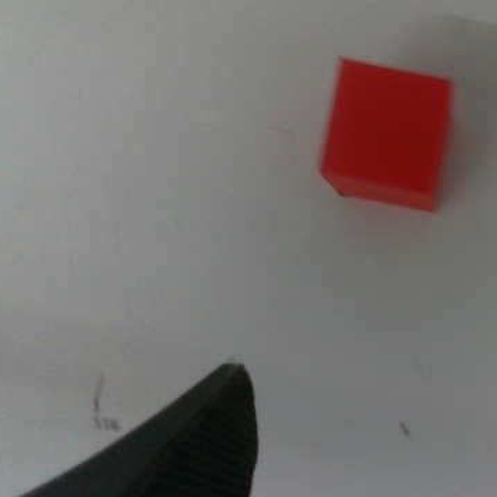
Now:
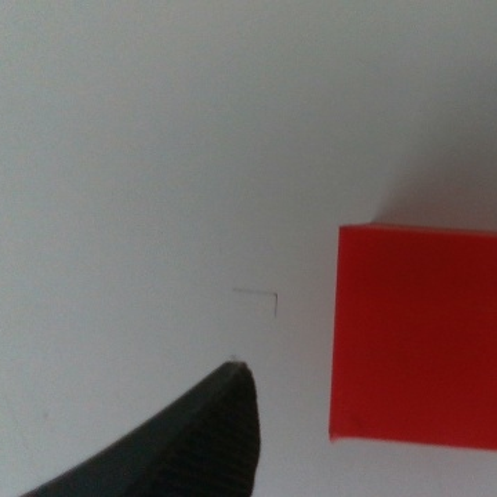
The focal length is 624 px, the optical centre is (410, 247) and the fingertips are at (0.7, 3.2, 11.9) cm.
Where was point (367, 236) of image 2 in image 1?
[359, 66]
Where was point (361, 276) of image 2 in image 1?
[351, 87]
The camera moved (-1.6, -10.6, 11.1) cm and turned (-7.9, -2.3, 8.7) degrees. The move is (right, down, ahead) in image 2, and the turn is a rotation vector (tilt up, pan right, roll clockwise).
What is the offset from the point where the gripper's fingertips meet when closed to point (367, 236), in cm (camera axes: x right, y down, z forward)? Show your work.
In image 1: (359, 66)
Lens distortion: small
Without the rotation = (359, 66) rotated by (7.9, 2.3, -8.7) degrees = (347, -22)
Shift in y = -22 - 236 = -258 px
Pixels from centre = -22 - 247 = -269 px
Depth = (focal length * move down - pixels from centre * move ahead) / shift = (624 * (-10.6) - (-269) * 11.1) / (-258) = (-6614.4 - (-2985.9)) / (-258) = -3628.5 / (-258) = 14.1 cm
Right of the camera = (x - centre x) * depth / focal length = (367 - 410) * 14.1 / 624 = -1.0 cm
Down from the camera = (y - centre y) * depth / focal length = (236 - 247) * 14.1 / 624 = -0.2 cm
From the fingertips = (right, down, depth) - fingertips = (-1.0, -0.2, 14.1) - (0.7, 3.2, 11.9) = (-1.7, -3.4, 2.2) cm
Between the fingers? no
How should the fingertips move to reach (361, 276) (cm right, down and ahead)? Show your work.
In image 1: (351, 87)
Lens distortion: small
Without the rotation = (351, 87) rotated by (7.9, 2.3, -8.7) degrees = (343, 2)
Shift in y = 2 - 276 = -274 px
Pixels from centre = 2 - 247 = -245 px
Depth = (focal length * move down - pixels from centre * move ahead) / shift = (624 * (-10.6) - (-245) * 11.1) / (-274) = (-6614.4 - (-2719.5)) / (-274) = -3894.9 / (-274) = 14.2 cm
Right of the camera = (x - centre x) * depth / focal length = (361 - 410) * 14.2 / 624 = -1.1 cm
Down from the camera = (y - centre y) * depth / focal length = (276 - 247) * 14.2 / 624 = 0.7 cm
From the fingertips = (right, down, depth) - fingertips = (-1.1, 0.7, 14.2) - (0.7, 3.2, 11.9) = (-1.8, -2.5, 2.3) cm
Between the fingers? no
